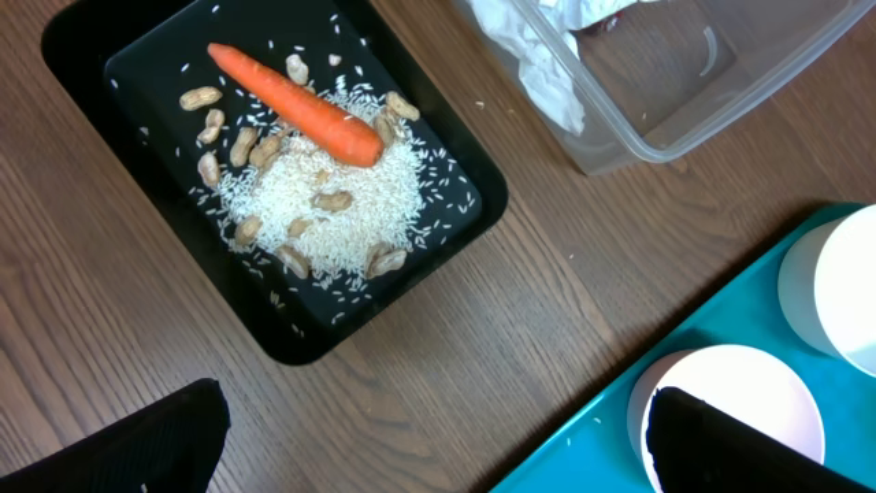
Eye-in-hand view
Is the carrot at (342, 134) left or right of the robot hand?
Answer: The carrot at (342, 134)? left.
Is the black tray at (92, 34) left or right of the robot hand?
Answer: The black tray at (92, 34)? left.
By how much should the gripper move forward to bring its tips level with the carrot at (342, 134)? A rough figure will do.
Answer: 0.22 metres in the pointing direction.
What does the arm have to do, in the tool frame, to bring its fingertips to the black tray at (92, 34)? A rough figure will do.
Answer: Move the gripper 0.23 metres left, 0.07 metres up and 0.26 metres forward.
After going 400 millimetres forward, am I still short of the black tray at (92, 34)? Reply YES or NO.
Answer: NO.
